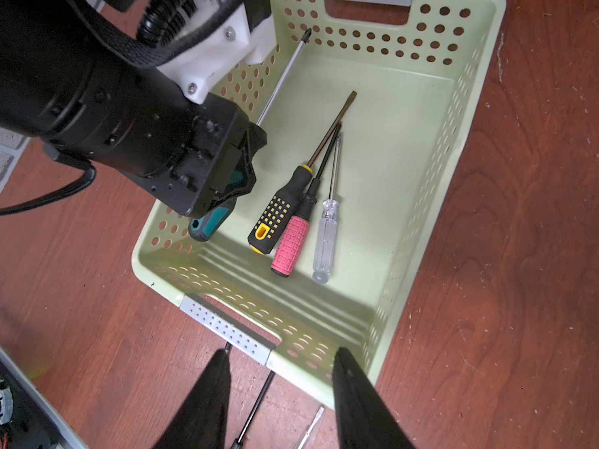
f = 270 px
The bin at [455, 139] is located 17 centimeters from the end effector's fingertips.
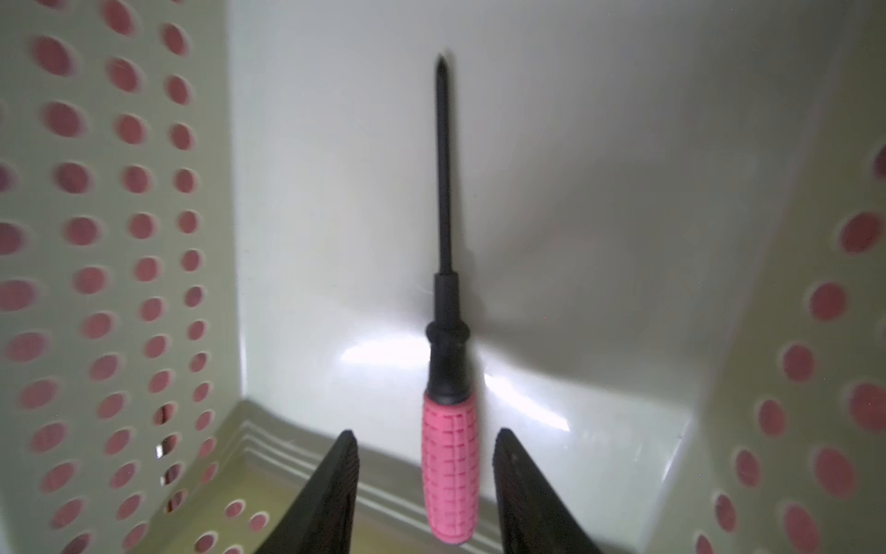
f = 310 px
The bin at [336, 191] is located 9 centimeters from the end effector's fingertips.
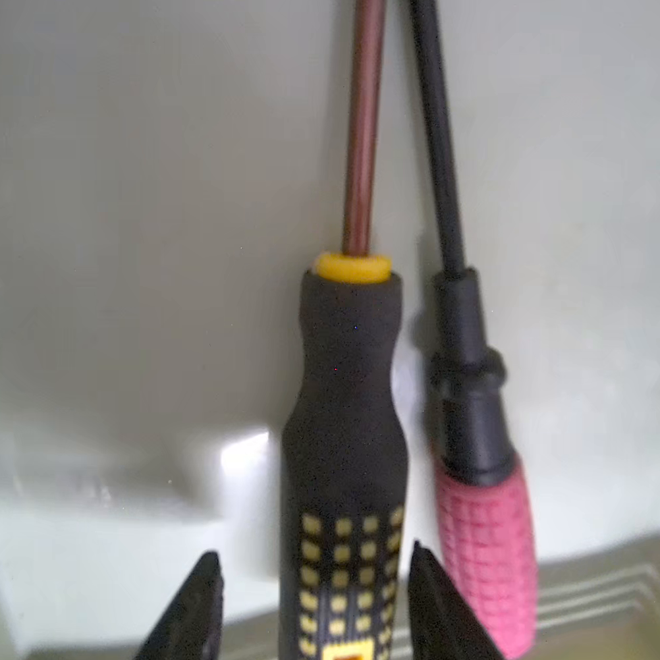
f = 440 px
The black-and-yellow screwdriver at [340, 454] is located 3 centimeters from the end effector's fingertips.
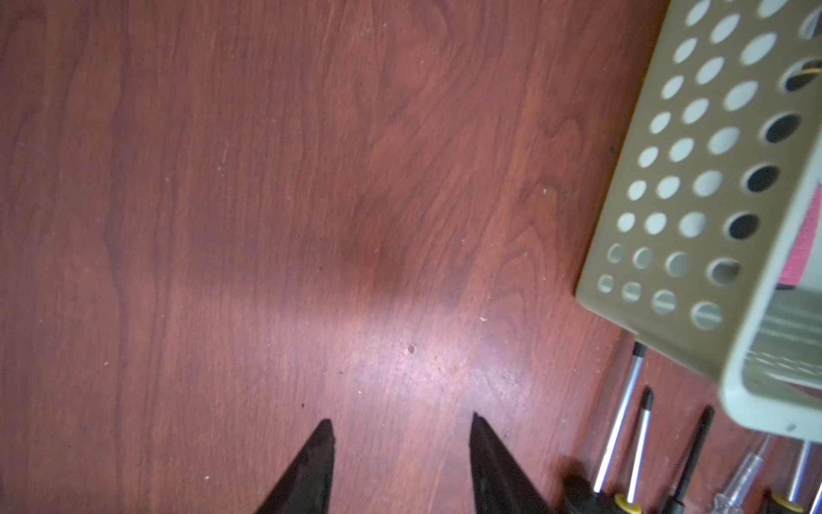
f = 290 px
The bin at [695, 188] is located 14 centimeters from the end effector's fingertips.
